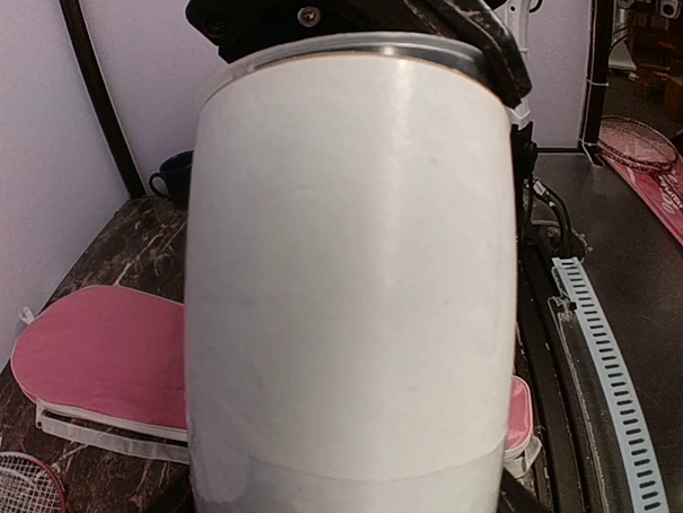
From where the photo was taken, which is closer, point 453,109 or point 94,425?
point 453,109

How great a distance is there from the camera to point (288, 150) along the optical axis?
4.6cm

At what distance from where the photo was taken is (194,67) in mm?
680

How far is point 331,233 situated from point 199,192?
23mm

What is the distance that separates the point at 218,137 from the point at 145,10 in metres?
0.816

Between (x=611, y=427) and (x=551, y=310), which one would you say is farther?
(x=551, y=310)

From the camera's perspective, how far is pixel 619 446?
0.849ft

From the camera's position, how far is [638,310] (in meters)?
0.369

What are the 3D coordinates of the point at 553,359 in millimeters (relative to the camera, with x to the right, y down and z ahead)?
(221, 106, 352)

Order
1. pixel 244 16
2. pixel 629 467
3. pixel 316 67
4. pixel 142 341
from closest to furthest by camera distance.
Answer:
pixel 316 67
pixel 244 16
pixel 629 467
pixel 142 341

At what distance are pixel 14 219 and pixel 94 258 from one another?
6.81 inches

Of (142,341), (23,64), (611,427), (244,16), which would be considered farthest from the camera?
(23,64)

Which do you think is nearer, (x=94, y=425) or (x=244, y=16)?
(x=244, y=16)

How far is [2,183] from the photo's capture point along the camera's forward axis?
47.3 centimetres

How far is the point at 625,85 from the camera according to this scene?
2795mm

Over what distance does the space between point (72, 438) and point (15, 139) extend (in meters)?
0.523

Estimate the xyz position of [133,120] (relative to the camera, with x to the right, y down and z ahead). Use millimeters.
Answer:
(-474, -314, 765)

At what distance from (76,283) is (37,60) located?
0.446 metres

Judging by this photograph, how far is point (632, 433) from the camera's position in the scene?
0.867ft

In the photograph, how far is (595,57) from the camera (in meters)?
0.550

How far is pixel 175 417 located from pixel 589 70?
2.812 ft

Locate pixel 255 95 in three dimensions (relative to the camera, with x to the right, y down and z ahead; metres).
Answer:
(-0.011, -0.022, 0.048)

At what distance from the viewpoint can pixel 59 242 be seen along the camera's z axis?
61.1 cm
